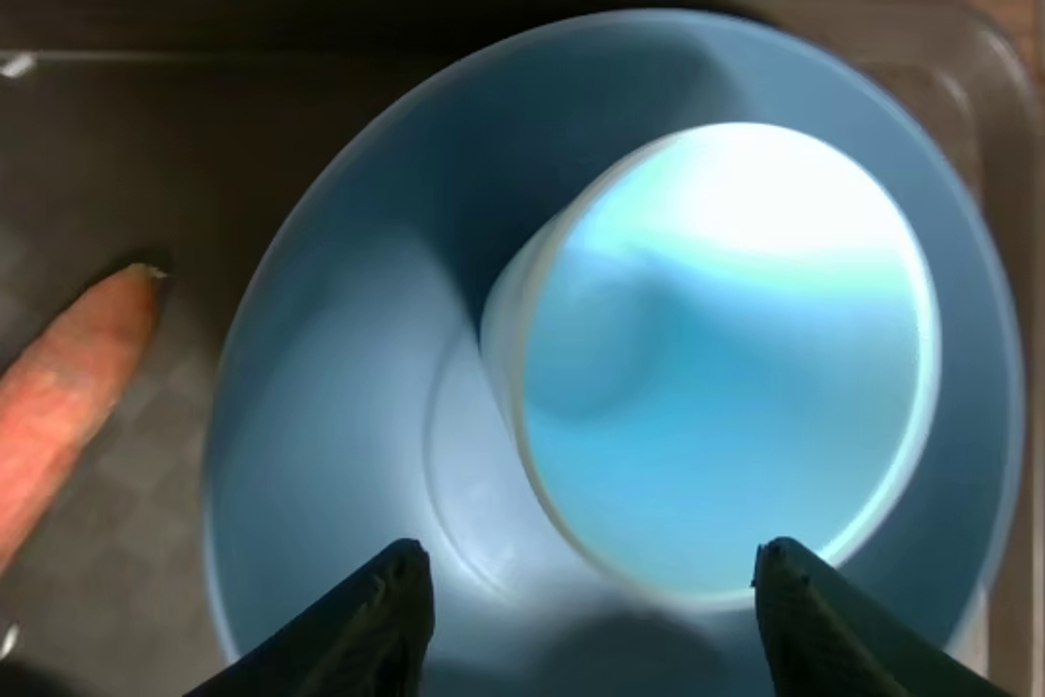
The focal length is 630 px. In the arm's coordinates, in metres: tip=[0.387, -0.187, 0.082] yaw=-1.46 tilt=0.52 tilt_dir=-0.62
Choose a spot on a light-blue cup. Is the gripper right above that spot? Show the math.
Light-blue cup: pixel (740, 349)
Going straight down, the gripper lands at: (578, 567)
Gap right in the image ≈ 0.055 m
Gap up in the image ≈ 0.029 m
Image right, in the arm's axes = (cos(yaw), sin(yaw)) = (cos(-1.46), sin(-1.46)) = (0.111, -0.994)
Image up, in the arm's axes = (-sin(yaw), cos(yaw)) = (0.994, 0.111)
Move = gap right * image right + gap up * image up = 0.055 * (0.111, -0.994) + 0.029 * (0.994, 0.111) = (0.035, -0.051) m
New position = tip + move = (0.387, -0.187) + (0.035, -0.051) = (0.422, -0.238) m
Distance to move = sqrt(0.035^2 + (-0.051)^2) = 0.062 m
Lined up (within 0.02 m)? 0.062 >= 0.02, so no
